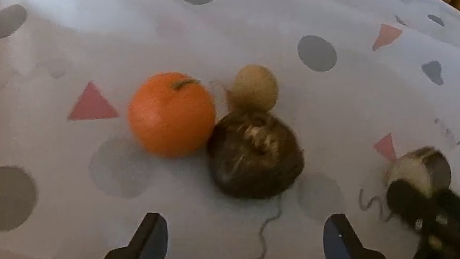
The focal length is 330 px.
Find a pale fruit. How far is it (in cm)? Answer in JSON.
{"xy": [255, 84], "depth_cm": 17.1}
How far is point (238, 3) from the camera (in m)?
0.221
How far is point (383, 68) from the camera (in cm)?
24.9
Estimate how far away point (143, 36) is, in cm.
18.4
